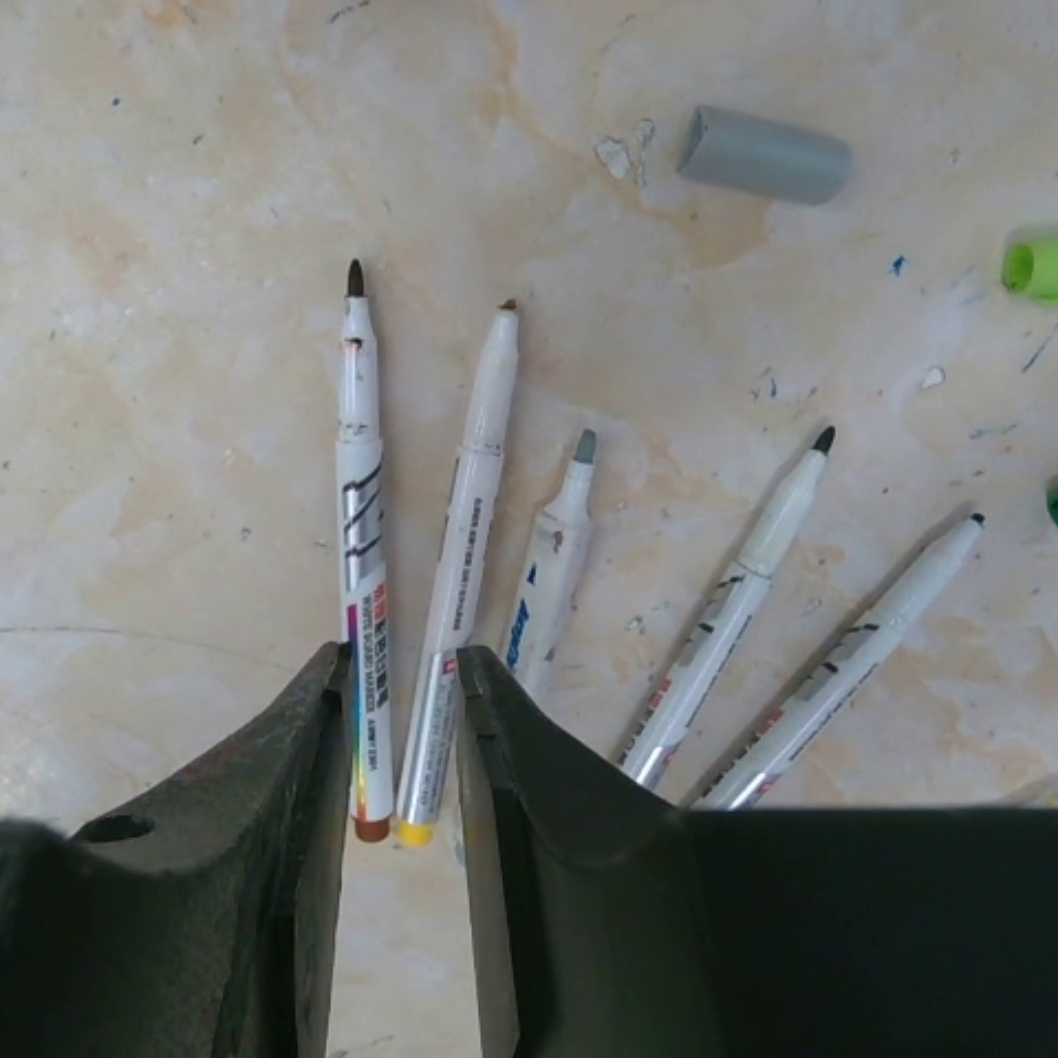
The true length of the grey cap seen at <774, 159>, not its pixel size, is 3.1 centimeters.
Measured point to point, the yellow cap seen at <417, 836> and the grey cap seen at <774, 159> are 16.6 centimeters apart.
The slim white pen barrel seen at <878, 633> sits 19.5 centimeters from the camera.
